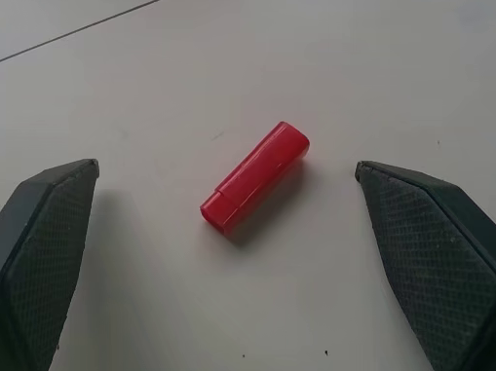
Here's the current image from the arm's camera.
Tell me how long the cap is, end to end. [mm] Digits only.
34
